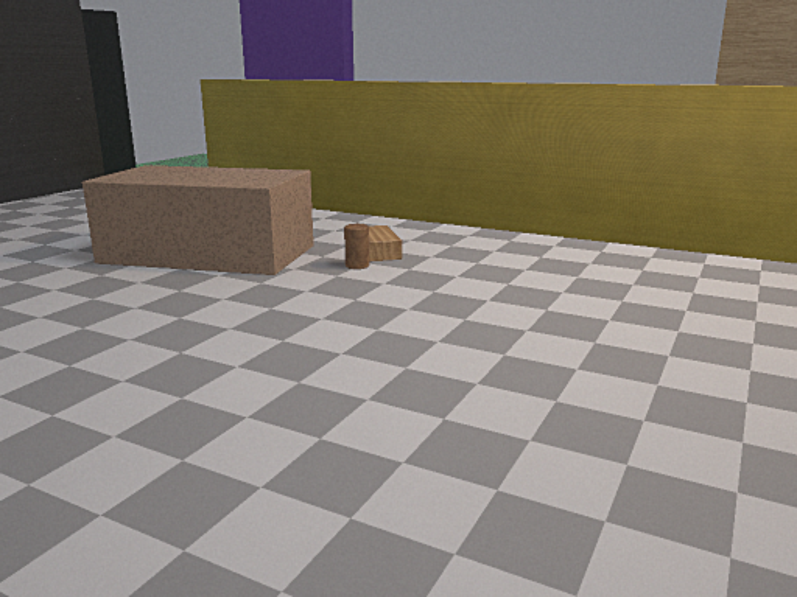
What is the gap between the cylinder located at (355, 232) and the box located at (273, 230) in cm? 6
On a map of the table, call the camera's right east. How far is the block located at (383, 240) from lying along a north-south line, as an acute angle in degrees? 14
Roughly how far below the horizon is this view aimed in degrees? 19
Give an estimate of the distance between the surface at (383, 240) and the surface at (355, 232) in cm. 5
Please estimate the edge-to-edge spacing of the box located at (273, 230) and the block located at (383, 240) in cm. 5
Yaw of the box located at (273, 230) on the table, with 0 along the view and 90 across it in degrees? 77
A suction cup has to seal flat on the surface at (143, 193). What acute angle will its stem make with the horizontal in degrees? 0
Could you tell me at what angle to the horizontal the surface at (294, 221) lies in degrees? 90
